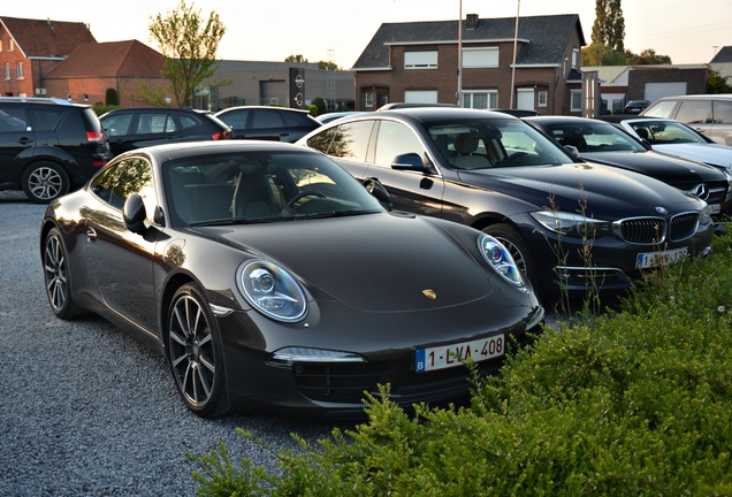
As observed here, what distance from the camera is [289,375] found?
3.99 meters

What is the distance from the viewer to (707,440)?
2797 millimetres

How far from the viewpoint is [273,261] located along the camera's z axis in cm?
441

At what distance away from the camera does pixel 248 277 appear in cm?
429

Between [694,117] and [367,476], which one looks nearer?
[367,476]

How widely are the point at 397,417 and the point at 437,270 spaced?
5.56 feet

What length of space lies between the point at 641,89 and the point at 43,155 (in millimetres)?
58829

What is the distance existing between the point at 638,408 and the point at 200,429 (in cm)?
222

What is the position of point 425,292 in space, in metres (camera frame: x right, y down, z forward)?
(0.30, 0.22, 4.34)

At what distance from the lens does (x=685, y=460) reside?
2.62m

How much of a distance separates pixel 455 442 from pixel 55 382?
3.20m

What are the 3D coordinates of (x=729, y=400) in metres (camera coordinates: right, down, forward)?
(1.30, 0.55, 3.08)

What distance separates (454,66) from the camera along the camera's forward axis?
62000 millimetres

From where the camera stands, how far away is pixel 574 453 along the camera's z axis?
2586 millimetres

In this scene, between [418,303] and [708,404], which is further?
[418,303]

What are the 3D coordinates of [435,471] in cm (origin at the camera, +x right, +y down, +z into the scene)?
(22, 69, 267)

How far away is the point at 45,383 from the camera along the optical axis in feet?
16.8

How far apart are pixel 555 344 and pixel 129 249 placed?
281cm

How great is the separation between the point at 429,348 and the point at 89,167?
455 inches

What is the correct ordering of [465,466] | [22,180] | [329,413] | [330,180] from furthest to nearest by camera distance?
[22,180], [330,180], [329,413], [465,466]

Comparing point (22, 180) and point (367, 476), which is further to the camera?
point (22, 180)

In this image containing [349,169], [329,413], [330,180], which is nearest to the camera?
[329,413]

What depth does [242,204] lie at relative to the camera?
17.2 feet
